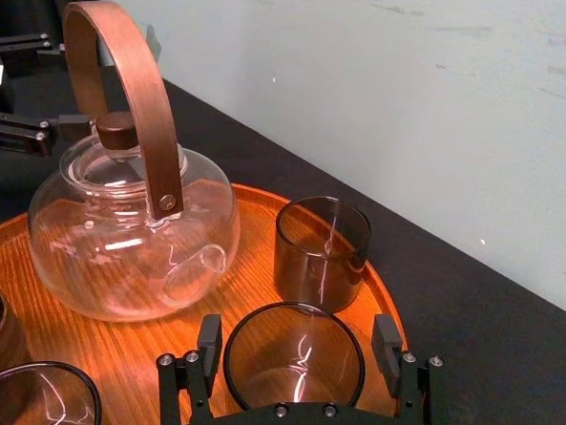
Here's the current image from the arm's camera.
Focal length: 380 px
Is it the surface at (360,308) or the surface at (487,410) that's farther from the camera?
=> The surface at (360,308).
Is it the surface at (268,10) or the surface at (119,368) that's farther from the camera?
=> The surface at (268,10).
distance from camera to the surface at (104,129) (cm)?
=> 22.8cm.
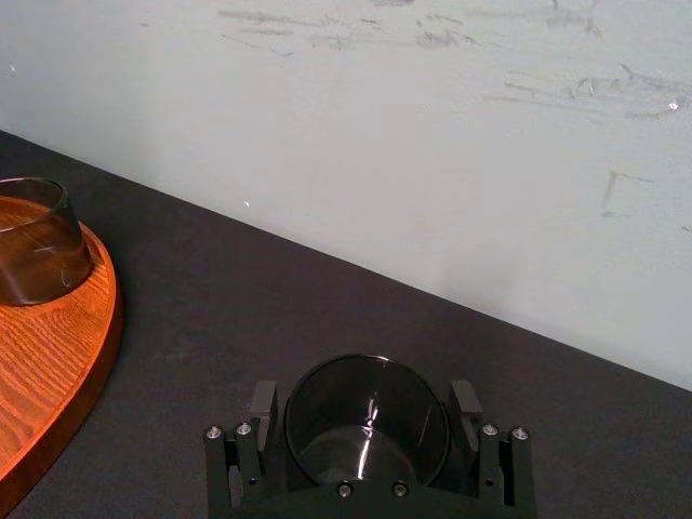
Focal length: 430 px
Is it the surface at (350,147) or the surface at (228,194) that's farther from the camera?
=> The surface at (228,194).
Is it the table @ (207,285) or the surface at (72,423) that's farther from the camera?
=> The table @ (207,285).
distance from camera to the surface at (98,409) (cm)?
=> 23.2cm.
